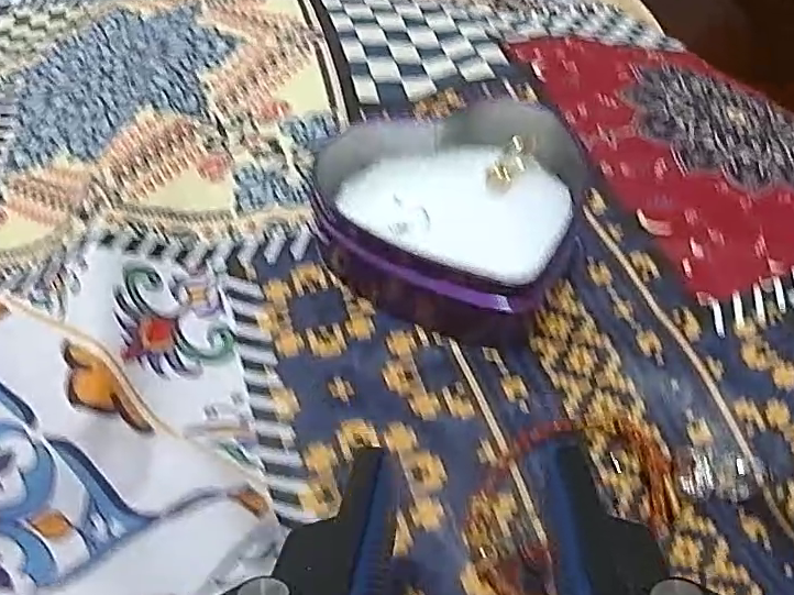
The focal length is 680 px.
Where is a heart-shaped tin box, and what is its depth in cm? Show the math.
Position in the image: (450, 222)
Endpoints: (324, 250), (581, 206)
Apparent size = sqrt((581 - 324)^2 + (250 - 206)^2) = 261 px
Physical size ≈ 9.0 cm
Distance from the camera = focal length * physical size / apparent size = 680 * 9.0 / 261 = 23.4 cm
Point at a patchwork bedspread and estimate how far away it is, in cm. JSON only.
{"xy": [46, 356], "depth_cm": 18.1}
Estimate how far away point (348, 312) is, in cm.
23.4
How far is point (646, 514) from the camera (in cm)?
18.8
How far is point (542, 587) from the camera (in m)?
0.171
